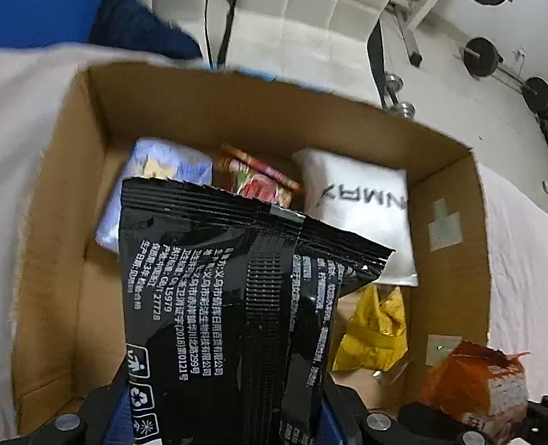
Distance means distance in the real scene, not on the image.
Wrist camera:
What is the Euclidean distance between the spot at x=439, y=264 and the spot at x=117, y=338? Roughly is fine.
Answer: 31 centimeters.
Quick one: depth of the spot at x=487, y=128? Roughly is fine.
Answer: 175 centimeters.
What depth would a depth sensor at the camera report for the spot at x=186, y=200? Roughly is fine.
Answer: 9 centimeters.
